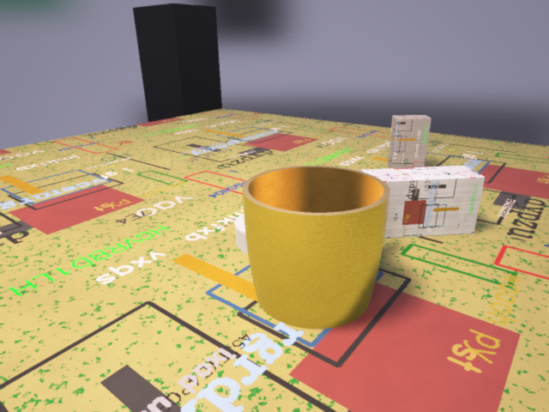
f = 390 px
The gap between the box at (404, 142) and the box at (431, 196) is 15.4 cm.
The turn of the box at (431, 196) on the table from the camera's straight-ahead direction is 85°.
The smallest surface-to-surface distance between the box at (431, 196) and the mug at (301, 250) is 1.7 cm.
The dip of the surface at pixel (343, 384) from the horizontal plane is 0°.
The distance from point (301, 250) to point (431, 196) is 17.4 cm.
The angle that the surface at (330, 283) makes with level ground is 86°.
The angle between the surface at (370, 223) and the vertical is 1°.
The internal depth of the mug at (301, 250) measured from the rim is 7.6 cm.
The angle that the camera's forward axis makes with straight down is 68°.
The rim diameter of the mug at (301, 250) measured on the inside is 8.4 cm.
